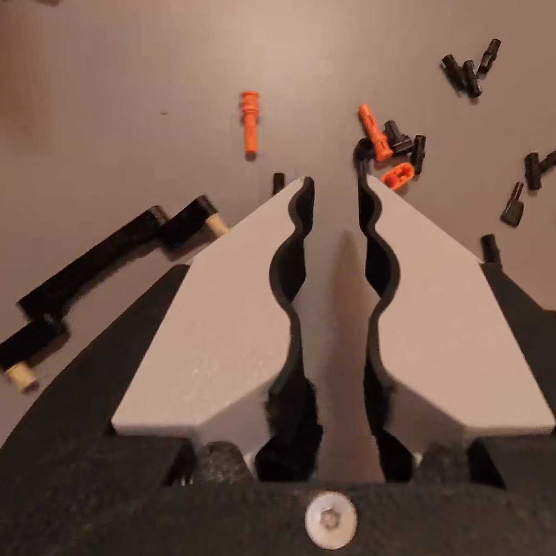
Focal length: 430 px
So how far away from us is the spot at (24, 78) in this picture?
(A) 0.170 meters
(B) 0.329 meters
(A)
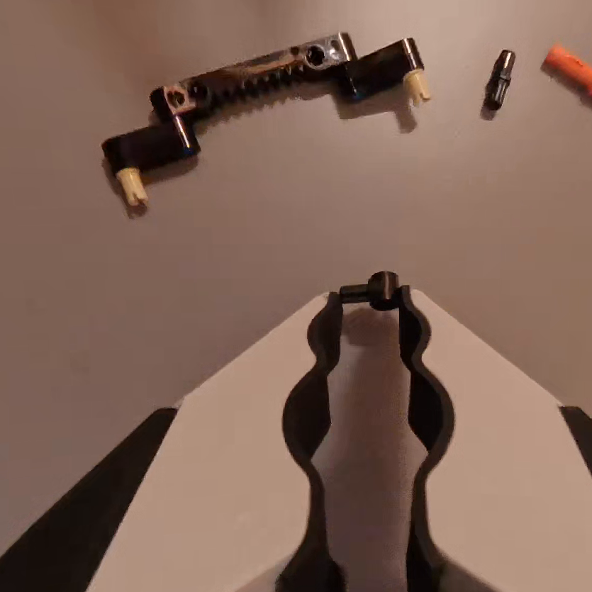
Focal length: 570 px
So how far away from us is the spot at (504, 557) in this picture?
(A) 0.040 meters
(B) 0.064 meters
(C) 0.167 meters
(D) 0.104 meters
(B)
